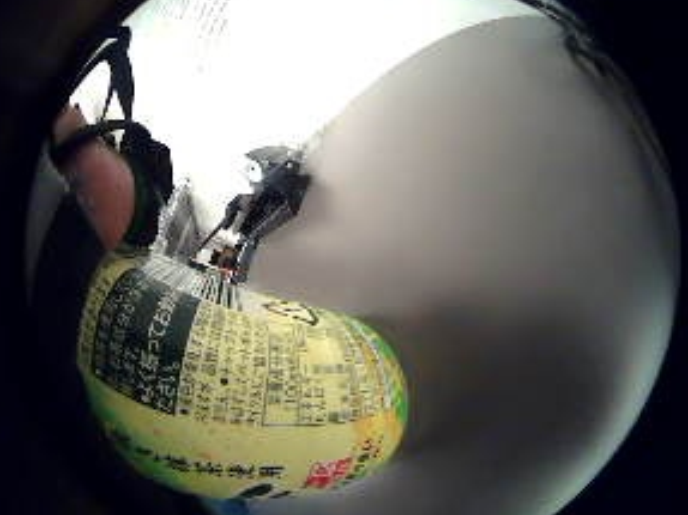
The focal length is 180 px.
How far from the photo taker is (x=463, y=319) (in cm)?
5.2

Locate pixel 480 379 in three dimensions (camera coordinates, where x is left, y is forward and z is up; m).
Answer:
(-0.044, 0.041, -0.040)

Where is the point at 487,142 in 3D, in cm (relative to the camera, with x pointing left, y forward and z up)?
(-6.0, 5.3, 4.8)

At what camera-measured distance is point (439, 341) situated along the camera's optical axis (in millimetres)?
56

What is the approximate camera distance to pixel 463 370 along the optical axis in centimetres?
4.6

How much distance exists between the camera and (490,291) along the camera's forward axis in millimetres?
47

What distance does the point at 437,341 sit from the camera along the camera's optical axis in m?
0.057

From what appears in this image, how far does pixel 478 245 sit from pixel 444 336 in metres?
0.034

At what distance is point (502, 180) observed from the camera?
0.153 ft

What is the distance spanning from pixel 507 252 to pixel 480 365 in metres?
0.037

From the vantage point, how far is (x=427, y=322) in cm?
6.2

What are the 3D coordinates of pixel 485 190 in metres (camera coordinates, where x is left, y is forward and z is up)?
(-0.051, 0.052, 0.025)

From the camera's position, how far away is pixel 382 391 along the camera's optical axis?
53mm

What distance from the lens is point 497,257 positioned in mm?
47
